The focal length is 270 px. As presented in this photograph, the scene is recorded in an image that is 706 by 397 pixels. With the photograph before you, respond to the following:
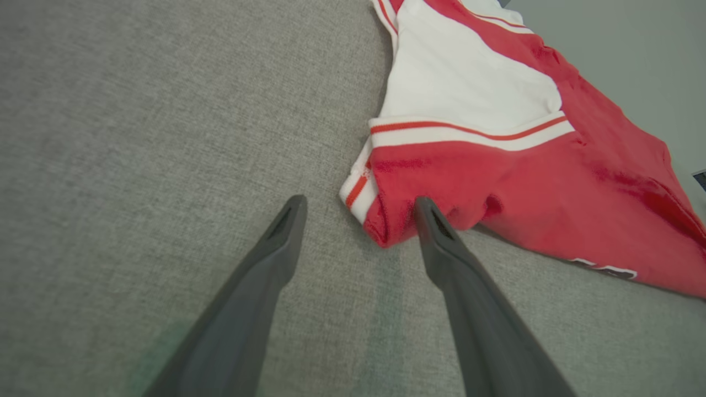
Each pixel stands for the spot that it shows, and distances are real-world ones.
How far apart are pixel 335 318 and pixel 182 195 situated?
0.237 ft

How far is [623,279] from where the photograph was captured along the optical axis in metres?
0.179

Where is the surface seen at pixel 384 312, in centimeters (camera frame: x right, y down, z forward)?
(1.3, 5.0, 10.9)

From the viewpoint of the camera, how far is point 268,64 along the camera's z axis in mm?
128

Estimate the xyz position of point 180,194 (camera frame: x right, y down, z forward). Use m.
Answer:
(-0.062, 0.002, 0.095)

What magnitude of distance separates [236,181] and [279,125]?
0.032 m

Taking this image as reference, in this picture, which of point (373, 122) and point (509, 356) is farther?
point (373, 122)

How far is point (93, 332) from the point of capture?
0.075 meters

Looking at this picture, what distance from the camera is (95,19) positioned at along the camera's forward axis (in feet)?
0.343

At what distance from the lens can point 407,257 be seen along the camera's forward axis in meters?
0.121

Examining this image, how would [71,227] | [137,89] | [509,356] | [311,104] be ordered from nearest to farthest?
1. [509,356]
2. [71,227]
3. [137,89]
4. [311,104]

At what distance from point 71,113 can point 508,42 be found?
0.293 m

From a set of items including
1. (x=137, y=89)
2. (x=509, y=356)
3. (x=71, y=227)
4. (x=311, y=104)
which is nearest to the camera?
(x=509, y=356)

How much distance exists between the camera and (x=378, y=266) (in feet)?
0.375

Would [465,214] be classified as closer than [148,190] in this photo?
No

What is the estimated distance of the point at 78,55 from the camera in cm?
9.7

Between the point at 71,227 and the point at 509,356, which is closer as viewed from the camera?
the point at 509,356

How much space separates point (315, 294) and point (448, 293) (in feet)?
0.162

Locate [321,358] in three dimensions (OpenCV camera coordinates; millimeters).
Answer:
(-11, 61, 96)

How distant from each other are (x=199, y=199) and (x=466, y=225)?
11.4 centimetres

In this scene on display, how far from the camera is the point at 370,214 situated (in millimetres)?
112

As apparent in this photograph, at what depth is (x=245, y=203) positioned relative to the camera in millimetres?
102

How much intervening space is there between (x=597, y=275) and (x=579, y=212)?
0.141ft
